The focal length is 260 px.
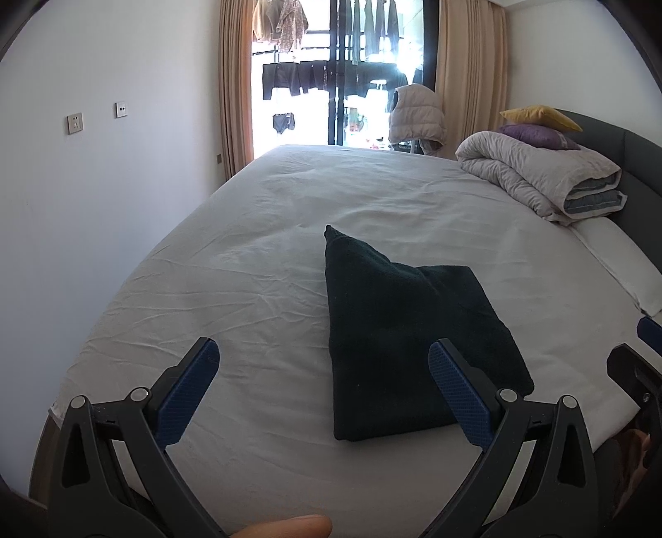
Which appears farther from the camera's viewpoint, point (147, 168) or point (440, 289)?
point (147, 168)

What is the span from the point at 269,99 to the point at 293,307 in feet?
10.87

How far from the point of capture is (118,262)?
3.176ft

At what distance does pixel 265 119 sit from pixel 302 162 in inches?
96.47

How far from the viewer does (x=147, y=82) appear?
0.89 m

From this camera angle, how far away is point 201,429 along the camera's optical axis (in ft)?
0.65

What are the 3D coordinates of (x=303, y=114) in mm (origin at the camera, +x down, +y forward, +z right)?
(-1919, 2816, -264)

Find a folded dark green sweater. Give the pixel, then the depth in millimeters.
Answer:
[410, 339], 298 millimeters

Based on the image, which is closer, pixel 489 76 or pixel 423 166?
pixel 423 166

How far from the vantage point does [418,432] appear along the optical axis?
0.21 m

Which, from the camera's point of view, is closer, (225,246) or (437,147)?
(225,246)

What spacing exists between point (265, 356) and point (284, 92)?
335.2cm

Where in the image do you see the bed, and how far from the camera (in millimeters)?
(257, 265), 415 millimeters

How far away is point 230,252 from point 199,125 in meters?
1.80

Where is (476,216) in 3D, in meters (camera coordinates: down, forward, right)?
(-0.154, 0.684, 0.473)

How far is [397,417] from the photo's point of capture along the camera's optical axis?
0.22m

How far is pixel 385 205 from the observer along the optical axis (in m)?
0.69

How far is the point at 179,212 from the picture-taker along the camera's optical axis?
5.190ft

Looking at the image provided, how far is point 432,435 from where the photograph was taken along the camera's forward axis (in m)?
0.20
